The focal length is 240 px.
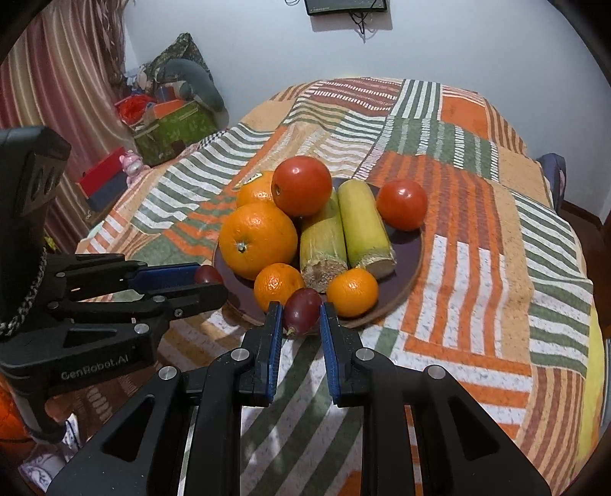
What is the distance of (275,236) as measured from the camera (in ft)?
0.55

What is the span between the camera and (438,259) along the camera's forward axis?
17.4 cm

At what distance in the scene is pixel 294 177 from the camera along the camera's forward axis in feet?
0.55

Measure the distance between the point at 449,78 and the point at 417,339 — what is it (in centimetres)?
129.2

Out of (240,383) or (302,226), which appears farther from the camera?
(302,226)

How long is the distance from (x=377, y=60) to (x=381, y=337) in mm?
1287

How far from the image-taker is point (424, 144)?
1.053 feet

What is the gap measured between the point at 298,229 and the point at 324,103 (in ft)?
1.20

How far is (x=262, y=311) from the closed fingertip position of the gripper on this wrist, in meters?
0.05

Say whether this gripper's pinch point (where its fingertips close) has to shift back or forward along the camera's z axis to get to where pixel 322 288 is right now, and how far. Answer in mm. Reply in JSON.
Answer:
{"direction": "forward", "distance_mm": 46}

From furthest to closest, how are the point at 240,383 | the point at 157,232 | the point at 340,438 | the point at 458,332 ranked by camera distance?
1. the point at 157,232
2. the point at 458,332
3. the point at 340,438
4. the point at 240,383

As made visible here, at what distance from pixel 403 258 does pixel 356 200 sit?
2.60 inches

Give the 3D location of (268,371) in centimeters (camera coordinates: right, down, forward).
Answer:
(-1.0, 4.0, 7.2)

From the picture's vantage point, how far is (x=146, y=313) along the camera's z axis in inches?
3.57

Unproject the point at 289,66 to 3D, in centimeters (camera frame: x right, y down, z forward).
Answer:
(-5.2, -104.6, 102.6)

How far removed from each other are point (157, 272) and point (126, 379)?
10.8cm

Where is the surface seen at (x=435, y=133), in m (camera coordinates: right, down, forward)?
(0.235, -0.206, 0.319)

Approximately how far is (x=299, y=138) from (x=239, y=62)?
126.6 cm

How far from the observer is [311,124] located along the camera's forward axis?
365mm

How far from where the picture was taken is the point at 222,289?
14.1 cm

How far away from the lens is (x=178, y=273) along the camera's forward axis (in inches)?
5.89

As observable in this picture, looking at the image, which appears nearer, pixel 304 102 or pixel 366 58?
pixel 304 102

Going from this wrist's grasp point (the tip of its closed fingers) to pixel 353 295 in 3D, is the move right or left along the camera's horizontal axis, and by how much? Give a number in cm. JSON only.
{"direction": "right", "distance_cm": 3.2}

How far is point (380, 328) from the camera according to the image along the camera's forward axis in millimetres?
148

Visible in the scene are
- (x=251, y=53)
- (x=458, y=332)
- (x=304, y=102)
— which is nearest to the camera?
(x=458, y=332)

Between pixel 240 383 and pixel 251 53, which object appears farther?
pixel 251 53

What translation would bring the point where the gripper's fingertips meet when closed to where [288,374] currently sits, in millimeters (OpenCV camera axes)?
(-8, 44, 13)
